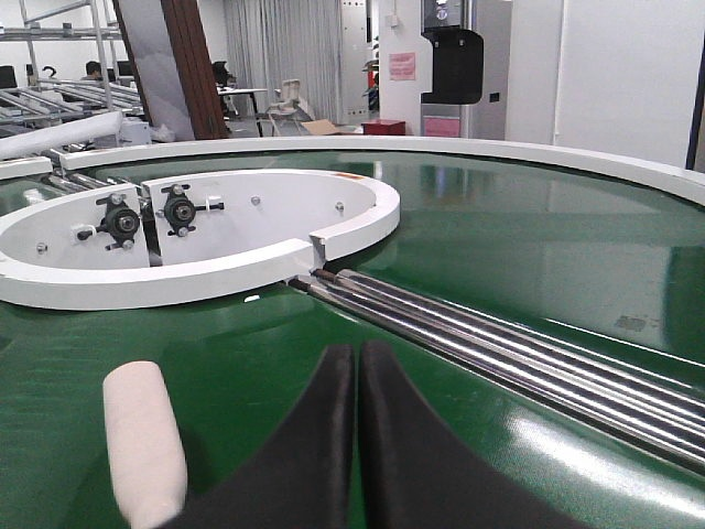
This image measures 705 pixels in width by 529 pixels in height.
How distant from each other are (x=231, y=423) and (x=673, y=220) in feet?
2.454

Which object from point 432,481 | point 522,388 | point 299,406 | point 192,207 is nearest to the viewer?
point 432,481

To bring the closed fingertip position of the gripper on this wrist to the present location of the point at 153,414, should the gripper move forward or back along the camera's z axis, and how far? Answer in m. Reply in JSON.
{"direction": "forward", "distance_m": 0.206}

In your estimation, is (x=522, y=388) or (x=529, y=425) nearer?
(x=529, y=425)

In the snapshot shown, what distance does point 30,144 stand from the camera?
1.770 m

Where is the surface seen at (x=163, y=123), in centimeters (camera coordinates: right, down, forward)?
(-77.5, -49.3, 222.3)

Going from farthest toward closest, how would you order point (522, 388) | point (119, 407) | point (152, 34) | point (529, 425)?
point (152, 34) > point (522, 388) > point (529, 425) > point (119, 407)

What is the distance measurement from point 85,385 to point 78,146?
64.84 inches

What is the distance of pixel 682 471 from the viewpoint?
0.341 metres

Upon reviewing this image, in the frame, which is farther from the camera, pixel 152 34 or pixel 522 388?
pixel 152 34

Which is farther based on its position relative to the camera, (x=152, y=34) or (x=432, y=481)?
(x=152, y=34)

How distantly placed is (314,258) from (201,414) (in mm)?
307

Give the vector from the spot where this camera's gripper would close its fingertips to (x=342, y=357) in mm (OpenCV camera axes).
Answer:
(-2, -8, -13)

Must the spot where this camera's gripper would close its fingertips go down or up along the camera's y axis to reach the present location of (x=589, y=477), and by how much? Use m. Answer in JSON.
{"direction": "down", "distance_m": 0.114}

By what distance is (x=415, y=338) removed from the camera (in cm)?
52.0

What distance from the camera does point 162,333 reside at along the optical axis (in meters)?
0.547

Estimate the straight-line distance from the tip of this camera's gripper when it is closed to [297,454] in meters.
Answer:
0.046

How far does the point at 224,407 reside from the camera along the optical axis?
42.7 centimetres

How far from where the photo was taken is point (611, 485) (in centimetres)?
33.3

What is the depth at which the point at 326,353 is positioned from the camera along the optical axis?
11.0cm

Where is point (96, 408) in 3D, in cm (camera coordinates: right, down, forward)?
(-20.4, 12.9, 43.3)

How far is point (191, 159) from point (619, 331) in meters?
1.351

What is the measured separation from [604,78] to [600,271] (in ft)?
9.913

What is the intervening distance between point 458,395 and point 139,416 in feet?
0.767

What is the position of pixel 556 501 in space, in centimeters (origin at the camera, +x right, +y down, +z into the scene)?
(11.9, 15.1, 32.2)

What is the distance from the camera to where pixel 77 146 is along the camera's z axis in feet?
6.139

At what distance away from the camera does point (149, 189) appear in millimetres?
1055
